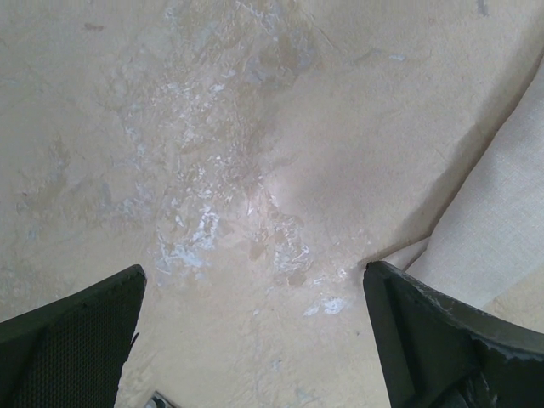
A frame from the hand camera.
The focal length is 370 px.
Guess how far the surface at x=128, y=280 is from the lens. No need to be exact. 13 centimetres
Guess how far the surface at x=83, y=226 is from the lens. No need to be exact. 28 centimetres
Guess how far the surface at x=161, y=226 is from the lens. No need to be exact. 27 centimetres
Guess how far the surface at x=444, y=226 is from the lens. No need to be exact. 23 centimetres
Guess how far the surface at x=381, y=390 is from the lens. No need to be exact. 30 centimetres
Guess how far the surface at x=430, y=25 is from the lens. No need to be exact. 21 centimetres
